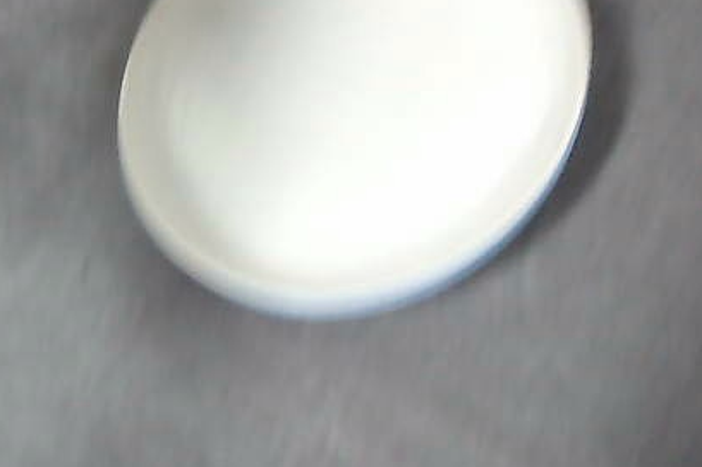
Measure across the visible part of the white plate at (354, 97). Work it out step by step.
Physical size ≈ 19.9 cm
Edges: (121, 114), (579, 114)
Size in the image = 579 − 121 = 458 px
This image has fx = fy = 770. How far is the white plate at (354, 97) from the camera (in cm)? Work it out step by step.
Depth = focal length × physical size ÷ size in the image = 770 × 19.9 ÷ 458 = 33.5 cm
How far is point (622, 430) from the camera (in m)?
0.286
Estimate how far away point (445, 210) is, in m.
0.319
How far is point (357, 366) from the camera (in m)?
0.327
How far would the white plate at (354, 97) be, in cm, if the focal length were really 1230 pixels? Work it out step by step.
Depth = focal length × physical size ÷ size in the image = 1230 × 19.9 ÷ 458 = 53.4 cm
